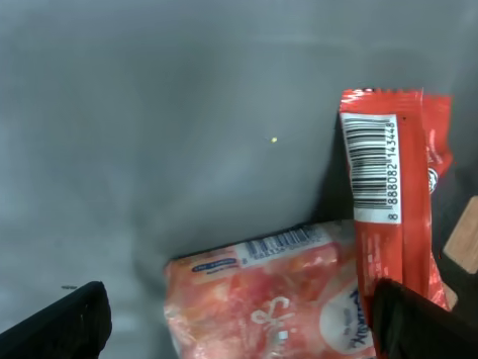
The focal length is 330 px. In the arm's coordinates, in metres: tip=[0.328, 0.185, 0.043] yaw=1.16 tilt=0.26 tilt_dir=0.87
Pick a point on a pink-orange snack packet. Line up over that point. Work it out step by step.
Pink-orange snack packet: at (265, 294)
Spot straight below the gripper: (234, 272)
Offset right in the image ≈ 0.008 m
Offset up in the image ≈ -0.006 m
Image right, in the arm's axes = (cos(yaw), sin(yaw)) = (cos(1.16), sin(1.16)) = (0.399, 0.917)
Image up, in the arm's axes = (-sin(yaw), cos(yaw)) = (-0.917, 0.399)
Move = offset right * image right + offset up * image up = 0.008 * (0.399, 0.917) + (-0.006) * (-0.917, 0.399) = (0.009, 0.005) m
New position = tip + move = (0.328, 0.185) + (0.009, 0.005) = (0.337, 0.190) m
Length of the move = sqrt(0.009^2 + 0.005^2) = 0.010 m
Lined up before moving (within 0.02 m)? 0.010 < 0.02, so yes
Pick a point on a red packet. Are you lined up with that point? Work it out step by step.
Red packet: at (396, 216)
Spot straight below the gripper: (234, 272)
Offset right in the image ≈ 0.045 m
Offset up in the image ≈ 0.023 m
Image right, in the arm's axes = (cos(yaw), sin(yaw)) = (cos(1.16), sin(1.16)) = (0.399, 0.917)
Image up, in the arm's axes = (-sin(yaw), cos(yaw)) = (-0.917, 0.399)
Move = offset right * image right + offset up * image up = 0.045 * (0.399, 0.917) + 0.023 * (-0.917, 0.399) = (-0.003, 0.050) m
New position = tip + move = (0.328, 0.185) + (-0.003, 0.050) = (0.325, 0.235) m
Length of the move = sqrt((-0.003)^2 + 0.050^2) = 0.050 m
Lined up (within 0.02 m)? 0.050 >= 0.02, so no
